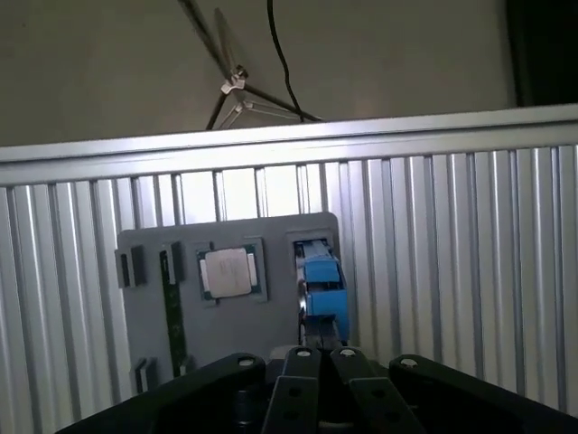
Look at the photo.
1. What depth would a depth sensor at the camera report for the disk at (322, 281)?
187 mm
2. How far apart are the disk at (322, 281) and the surface at (342, 149) in real space, point to point?
180 mm
3. How much farther from the viewer is the surface at (376, 73) than the surface at (149, 262)?
783 mm
4. Depth comparison between the surface at (342, 149) and the surface at (296, 356): which is farther?
the surface at (342, 149)
5. For this image, is the camera closer to the surface at (61, 23) or not, when compared with the surface at (170, 136)? Yes or no?
no
